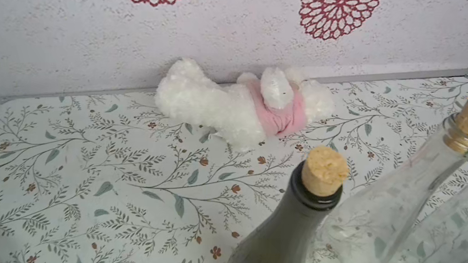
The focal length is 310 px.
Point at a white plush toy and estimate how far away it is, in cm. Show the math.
Location: (252, 110)
Edges: (155, 98), (326, 116)
Size in the image = sqrt((326 - 155)^2 + (116 - 98)^2) = 172 px
Real size ≈ 29.0 cm
Depth = focal length * real size / size in the image = 310 * 29.0 / 172 = 52.3 cm
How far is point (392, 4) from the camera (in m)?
0.637
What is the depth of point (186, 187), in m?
0.515
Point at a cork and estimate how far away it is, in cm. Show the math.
Location: (326, 170)
Edges: (308, 190), (337, 152)
Size in the image = sqrt((337 - 308)^2 + (190 - 152)^2) = 48 px
Real size ≈ 2.5 cm
Depth = focal length * real size / size in the image = 310 * 2.5 / 48 = 16.1 cm
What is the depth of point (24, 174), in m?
0.508
